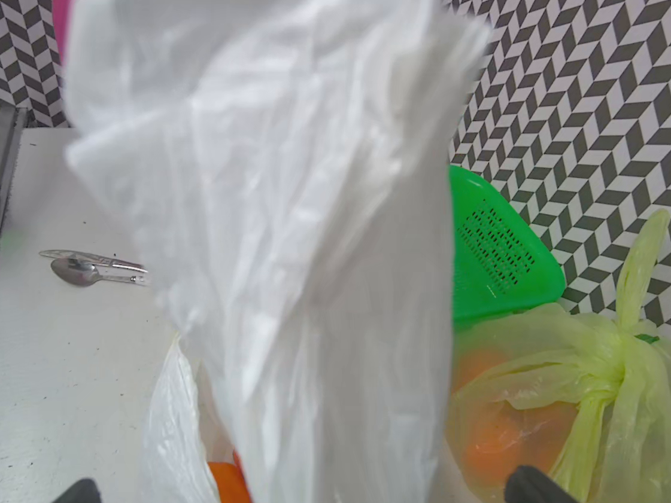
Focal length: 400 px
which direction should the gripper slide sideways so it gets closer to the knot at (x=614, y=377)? Right.
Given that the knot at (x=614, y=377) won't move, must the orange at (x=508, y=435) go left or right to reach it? Right.
